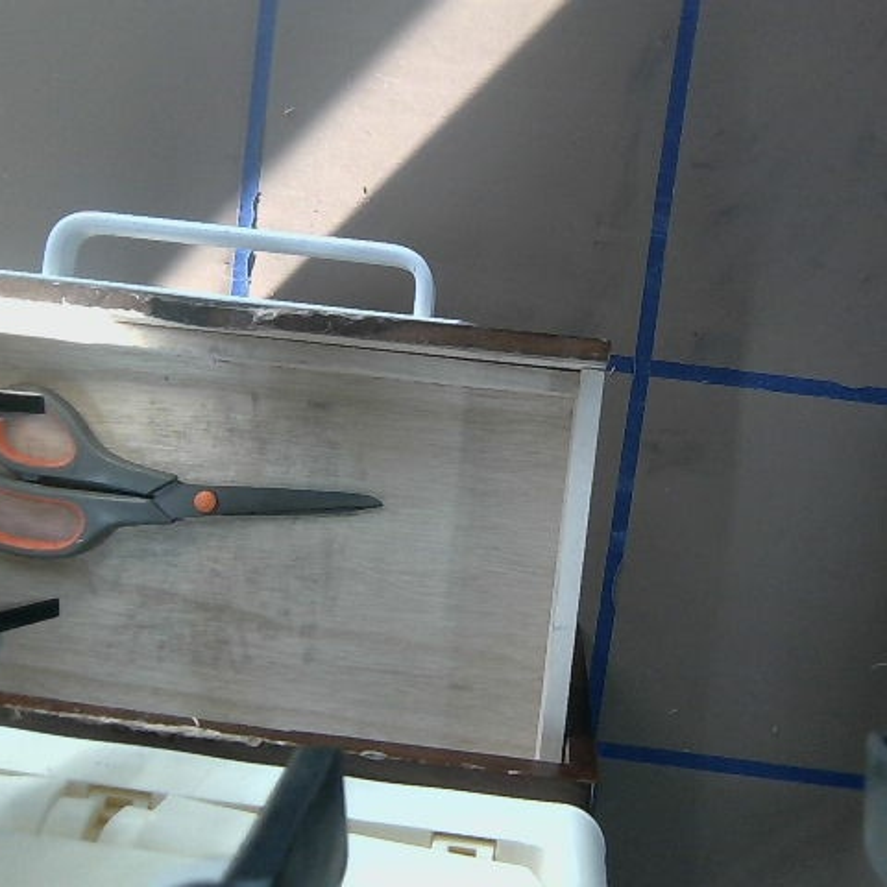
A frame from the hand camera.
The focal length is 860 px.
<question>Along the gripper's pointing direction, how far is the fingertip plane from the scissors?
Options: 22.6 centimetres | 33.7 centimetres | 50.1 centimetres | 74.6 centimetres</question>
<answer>22.6 centimetres</answer>
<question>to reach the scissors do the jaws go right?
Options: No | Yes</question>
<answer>No</answer>
